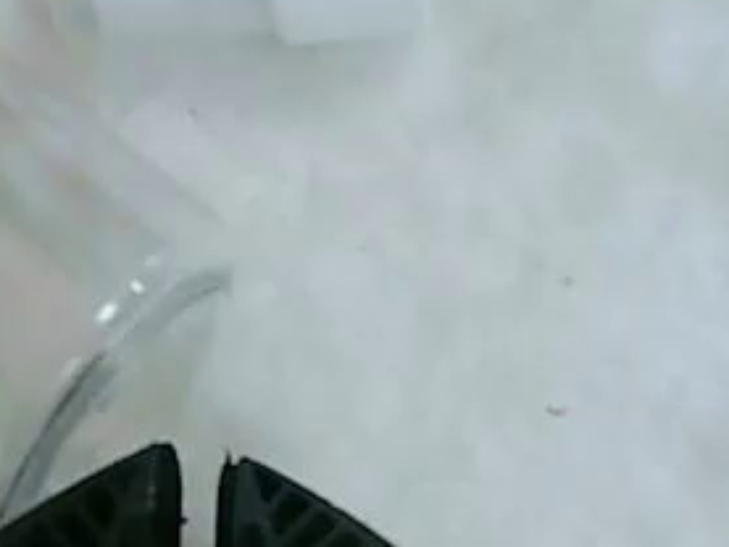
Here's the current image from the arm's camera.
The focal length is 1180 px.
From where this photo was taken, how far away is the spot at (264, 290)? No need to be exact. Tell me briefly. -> 14 centimeters, roughly.
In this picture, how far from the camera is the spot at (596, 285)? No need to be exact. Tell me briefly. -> Looks like 14 centimeters.
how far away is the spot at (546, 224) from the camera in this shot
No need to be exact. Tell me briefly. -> Approximately 14 centimeters.
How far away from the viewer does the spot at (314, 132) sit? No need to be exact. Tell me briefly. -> I'd say 14 centimeters.
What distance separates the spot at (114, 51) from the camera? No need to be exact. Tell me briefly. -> The spot at (114, 51) sits about 14 centimeters away.
